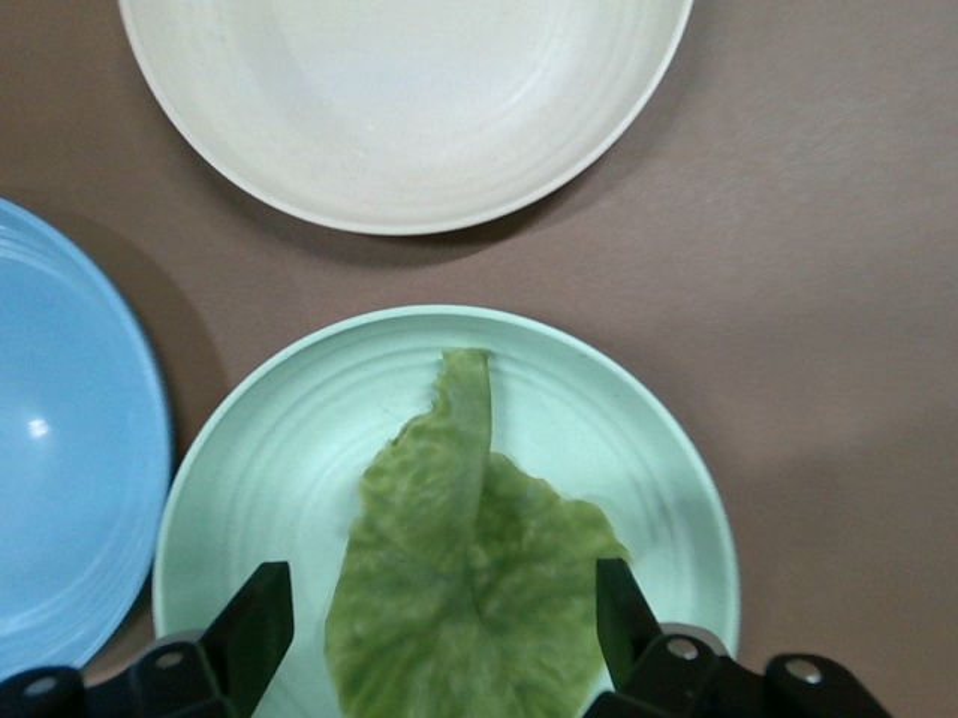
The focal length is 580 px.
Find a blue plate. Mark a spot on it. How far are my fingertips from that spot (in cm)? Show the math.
Where the fingertips would meet: pixel (444, 572), depth ≈ 16.4 cm
Blue plate: pixel (84, 415), depth ≈ 21.3 cm
Ahead = object depth - fingertip depth = 21.3 - 16.4 = 4.9 cm
Right of the fingertips ≈ -13.7 cm
Down from the fingertips ≈ -4.0 cm
Straight-line distance = √(ahead² + right² + down²) = √(4.9² + (-13.7)² + (-4.0)²) = 15.1 cm
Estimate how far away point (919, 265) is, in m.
0.209
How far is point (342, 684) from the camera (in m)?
0.201
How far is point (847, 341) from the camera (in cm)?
21.1
